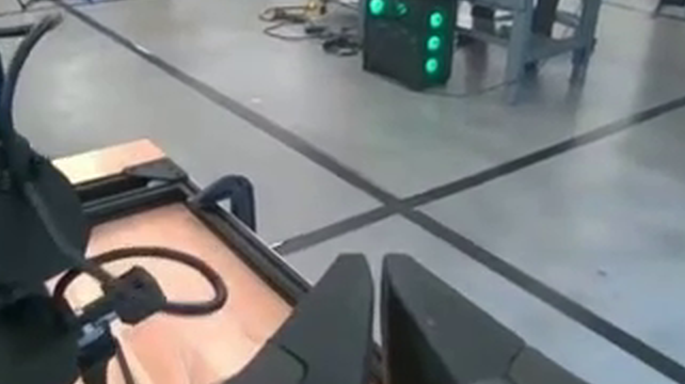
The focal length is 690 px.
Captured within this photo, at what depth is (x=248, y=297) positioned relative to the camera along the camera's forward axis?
64.1cm

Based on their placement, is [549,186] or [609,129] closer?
[549,186]

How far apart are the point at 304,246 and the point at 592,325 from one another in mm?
875

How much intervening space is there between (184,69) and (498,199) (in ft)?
6.333

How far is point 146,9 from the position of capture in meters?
4.670

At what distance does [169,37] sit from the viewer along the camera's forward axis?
13.605 feet

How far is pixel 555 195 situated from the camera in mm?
2624

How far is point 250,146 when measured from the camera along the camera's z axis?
111.84 inches

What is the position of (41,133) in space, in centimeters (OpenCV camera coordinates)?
(-127.8, -25.0, 282.9)

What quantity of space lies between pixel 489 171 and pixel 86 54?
7.832ft

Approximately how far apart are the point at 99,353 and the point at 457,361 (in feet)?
1.363

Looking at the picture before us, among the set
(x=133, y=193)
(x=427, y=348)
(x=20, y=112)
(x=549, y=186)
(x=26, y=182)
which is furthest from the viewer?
(x=20, y=112)

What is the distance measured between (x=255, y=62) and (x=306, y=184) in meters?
1.470

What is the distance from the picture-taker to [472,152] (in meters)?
2.901

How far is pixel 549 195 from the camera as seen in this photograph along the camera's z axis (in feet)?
8.601

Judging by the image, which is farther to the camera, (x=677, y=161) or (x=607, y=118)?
(x=607, y=118)

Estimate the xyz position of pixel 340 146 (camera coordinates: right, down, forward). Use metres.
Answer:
(-0.015, -0.195, 2.903)

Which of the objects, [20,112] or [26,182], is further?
[20,112]

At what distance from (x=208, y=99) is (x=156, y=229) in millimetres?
2630

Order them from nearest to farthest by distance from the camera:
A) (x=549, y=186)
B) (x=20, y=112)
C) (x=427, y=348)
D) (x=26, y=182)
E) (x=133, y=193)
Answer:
(x=427, y=348)
(x=26, y=182)
(x=133, y=193)
(x=549, y=186)
(x=20, y=112)

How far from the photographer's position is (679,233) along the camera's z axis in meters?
2.418

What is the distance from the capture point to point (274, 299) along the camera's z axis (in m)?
0.639

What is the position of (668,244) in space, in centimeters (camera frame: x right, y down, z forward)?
(107.9, 17.2, 234.6)
